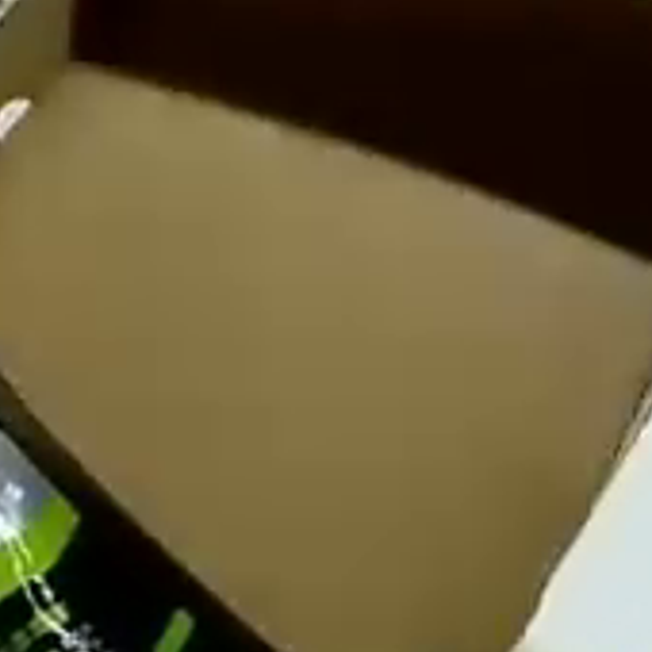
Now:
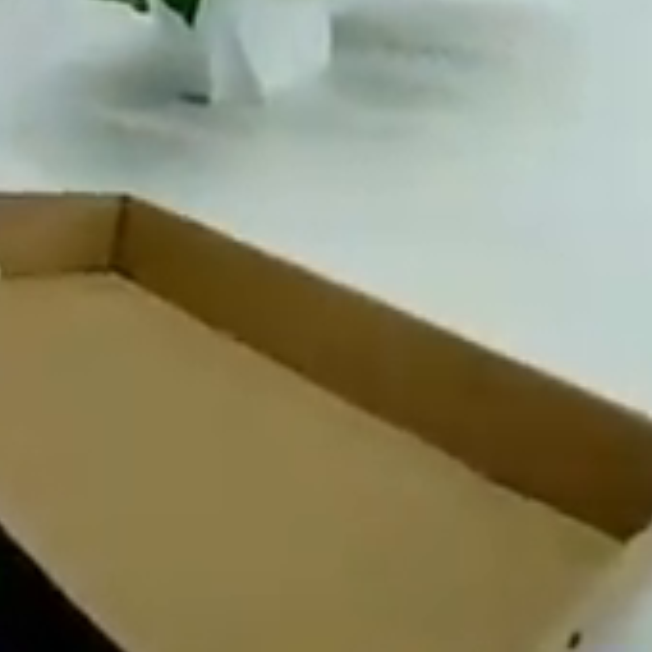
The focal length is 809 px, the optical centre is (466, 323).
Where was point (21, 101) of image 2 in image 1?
hidden
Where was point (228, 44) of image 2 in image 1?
hidden
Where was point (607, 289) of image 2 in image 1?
hidden
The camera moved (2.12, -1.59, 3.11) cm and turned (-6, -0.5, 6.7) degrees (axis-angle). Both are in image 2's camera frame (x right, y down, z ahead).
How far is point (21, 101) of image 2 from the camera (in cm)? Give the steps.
Same point in image 1: hidden, so can't triangulate
Depth ≈ 67.2 cm
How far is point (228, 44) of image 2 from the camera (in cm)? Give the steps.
Same point in image 1: hidden, so can't triangulate
Depth ≈ 55.8 cm
